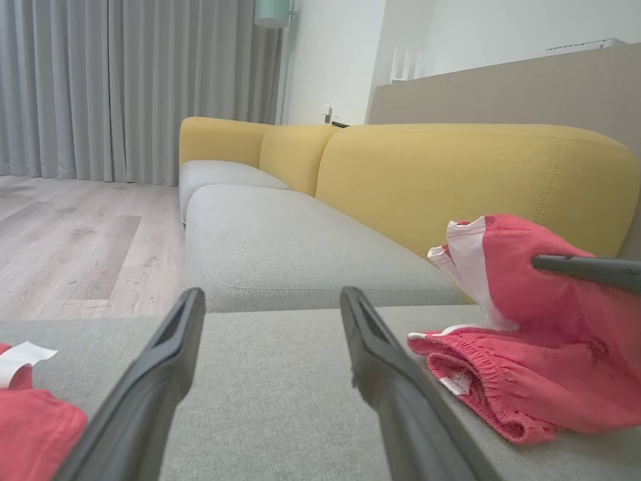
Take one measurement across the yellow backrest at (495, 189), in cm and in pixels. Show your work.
Physical size ~ 110.9 cm
Edges: (316, 188), (638, 191)
Apparent size = sqrt((638 - 316)**2 + (191 - 188)**2) = 322 px
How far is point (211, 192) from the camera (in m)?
1.335
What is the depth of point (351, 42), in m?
1.966
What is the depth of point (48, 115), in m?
2.995
